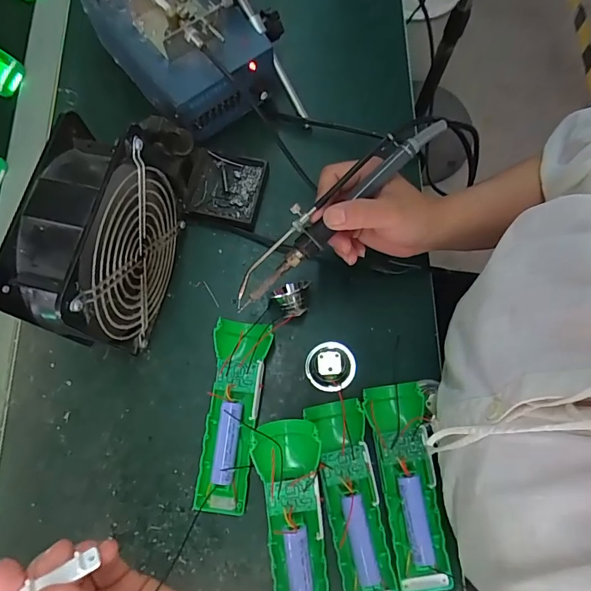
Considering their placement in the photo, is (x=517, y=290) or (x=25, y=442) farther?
(x=25, y=442)

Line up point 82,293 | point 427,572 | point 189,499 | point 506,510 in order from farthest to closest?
point 189,499 > point 427,572 > point 82,293 > point 506,510

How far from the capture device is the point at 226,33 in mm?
384

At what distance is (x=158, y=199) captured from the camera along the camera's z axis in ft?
1.144

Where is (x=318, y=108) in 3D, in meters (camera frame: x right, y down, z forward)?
(0.032, -0.253, 0.594)

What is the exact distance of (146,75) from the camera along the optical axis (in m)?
0.390

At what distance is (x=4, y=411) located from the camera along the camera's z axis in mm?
372

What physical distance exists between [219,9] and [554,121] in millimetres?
1297

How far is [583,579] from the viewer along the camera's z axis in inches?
7.48

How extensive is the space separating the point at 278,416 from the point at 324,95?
0.419 m

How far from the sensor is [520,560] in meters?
0.234

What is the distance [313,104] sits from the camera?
1.929 ft

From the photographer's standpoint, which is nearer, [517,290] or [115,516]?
[517,290]

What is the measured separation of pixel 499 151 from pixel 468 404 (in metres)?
1.238

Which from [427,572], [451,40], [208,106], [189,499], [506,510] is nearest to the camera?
[506,510]

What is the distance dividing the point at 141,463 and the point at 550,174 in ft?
1.390

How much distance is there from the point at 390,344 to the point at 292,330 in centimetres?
9.3

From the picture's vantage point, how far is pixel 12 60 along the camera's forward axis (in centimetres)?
43.4

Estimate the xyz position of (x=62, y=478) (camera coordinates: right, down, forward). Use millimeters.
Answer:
(-201, 157, 360)

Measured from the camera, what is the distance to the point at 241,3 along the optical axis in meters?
0.388

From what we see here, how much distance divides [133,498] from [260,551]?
11.7 cm

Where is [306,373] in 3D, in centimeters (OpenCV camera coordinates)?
(1.0, 7.2, 38.9)

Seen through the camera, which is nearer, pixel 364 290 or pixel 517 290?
pixel 517 290
